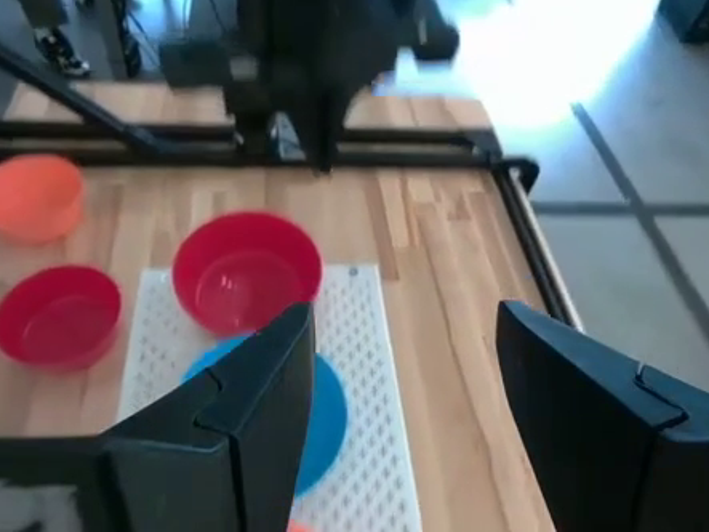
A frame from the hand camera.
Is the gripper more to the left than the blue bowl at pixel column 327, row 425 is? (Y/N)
N.
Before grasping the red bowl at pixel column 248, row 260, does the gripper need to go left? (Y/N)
Y.
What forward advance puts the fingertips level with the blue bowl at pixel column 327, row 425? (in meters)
Roughly 0.206 meters.
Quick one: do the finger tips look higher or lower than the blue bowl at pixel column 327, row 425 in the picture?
Higher.
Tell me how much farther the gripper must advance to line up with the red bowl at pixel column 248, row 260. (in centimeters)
Roughly 33.6 centimeters.
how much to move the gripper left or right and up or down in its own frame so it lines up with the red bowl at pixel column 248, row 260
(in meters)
Left: 0.120 meters, then down: 0.125 meters.
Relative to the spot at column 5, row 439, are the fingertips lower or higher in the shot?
Higher.
